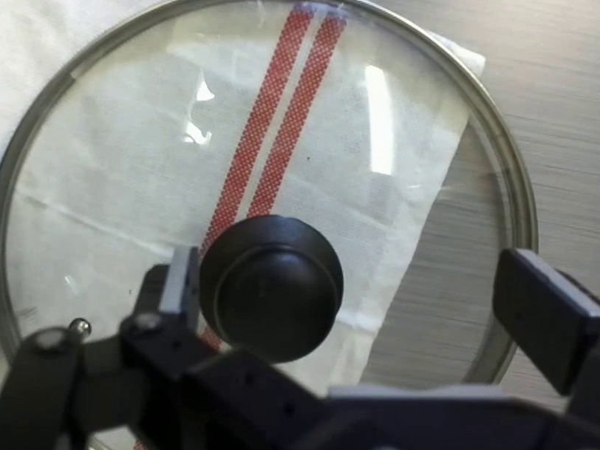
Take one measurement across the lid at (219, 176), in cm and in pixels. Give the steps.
Real span ≈ 23.8 cm
Opposite edges: (7, 150), (535, 217)
Span in the image = sqrt((535 - 7)^2 + (217 - 150)^2) = 532 px
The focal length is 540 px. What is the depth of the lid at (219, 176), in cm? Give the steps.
Distance = focal length * real span / span in the image = 540 * 23.8 / 532 = 24.2 cm
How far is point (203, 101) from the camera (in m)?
0.24
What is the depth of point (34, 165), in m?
0.24
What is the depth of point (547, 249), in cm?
25.8
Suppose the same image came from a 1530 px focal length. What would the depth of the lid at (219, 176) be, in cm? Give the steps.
Distance = focal length * real span / span in the image = 1530 * 23.8 / 532 = 68.4 cm
